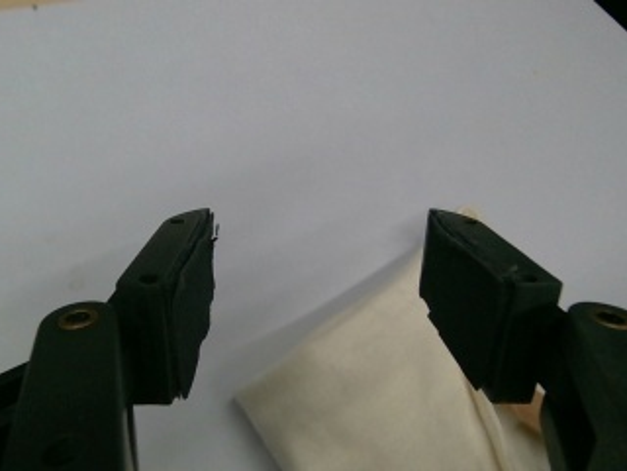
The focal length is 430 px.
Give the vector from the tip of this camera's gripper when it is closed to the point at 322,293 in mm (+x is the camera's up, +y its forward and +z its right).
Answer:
(-21, 58, 0)

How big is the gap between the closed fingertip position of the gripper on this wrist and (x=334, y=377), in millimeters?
66

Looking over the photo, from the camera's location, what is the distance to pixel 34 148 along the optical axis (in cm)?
16.4

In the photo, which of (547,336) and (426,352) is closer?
(547,336)

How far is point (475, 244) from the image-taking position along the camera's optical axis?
88 mm

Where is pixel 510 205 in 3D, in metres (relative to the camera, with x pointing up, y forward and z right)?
(0.015, 0.221, 0.099)

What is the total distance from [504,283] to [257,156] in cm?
13.7

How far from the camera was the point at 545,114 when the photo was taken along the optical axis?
0.868 ft

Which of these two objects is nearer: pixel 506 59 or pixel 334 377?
pixel 334 377

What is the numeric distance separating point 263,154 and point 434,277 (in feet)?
0.381

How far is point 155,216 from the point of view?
0.540 ft

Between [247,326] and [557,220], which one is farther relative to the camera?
[557,220]

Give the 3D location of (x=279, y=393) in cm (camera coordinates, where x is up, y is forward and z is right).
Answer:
(-5.5, 14.8, -1.2)

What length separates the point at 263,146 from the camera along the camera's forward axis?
0.639 ft

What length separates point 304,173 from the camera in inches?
7.65

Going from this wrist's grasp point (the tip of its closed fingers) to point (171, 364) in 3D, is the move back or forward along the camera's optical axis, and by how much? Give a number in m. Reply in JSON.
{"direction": "back", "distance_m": 0.040}

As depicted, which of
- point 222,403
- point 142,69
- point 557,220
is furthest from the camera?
point 557,220

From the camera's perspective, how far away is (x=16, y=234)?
0.147 meters

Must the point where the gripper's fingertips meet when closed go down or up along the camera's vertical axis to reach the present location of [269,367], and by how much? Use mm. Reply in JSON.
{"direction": "down", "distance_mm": 45}

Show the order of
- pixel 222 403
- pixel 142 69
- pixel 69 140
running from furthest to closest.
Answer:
pixel 142 69 → pixel 69 140 → pixel 222 403

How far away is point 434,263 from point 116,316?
6.8cm

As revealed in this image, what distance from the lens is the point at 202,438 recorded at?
0.443 ft

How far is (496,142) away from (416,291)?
0.111 meters

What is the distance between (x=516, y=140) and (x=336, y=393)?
0.179m

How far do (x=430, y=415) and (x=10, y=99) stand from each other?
0.691 feet

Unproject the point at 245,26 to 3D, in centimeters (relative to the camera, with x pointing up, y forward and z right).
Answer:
(11.3, 22.8, -3.7)

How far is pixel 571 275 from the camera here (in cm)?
21.0
